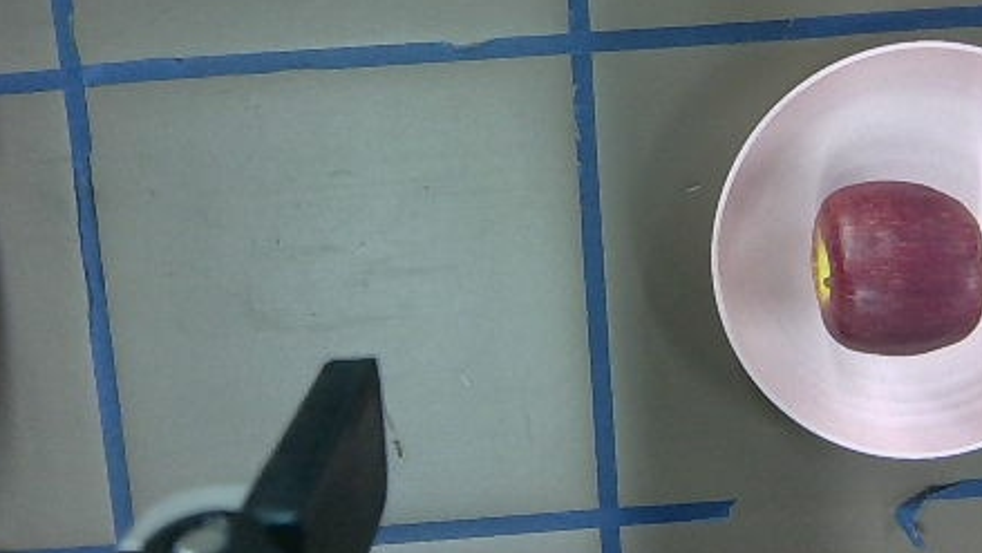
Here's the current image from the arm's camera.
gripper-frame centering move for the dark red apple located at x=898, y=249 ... right: 9.7 cm, down: 6.7 cm
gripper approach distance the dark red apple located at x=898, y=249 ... 26.7 cm
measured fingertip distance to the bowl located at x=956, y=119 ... 37.1 cm
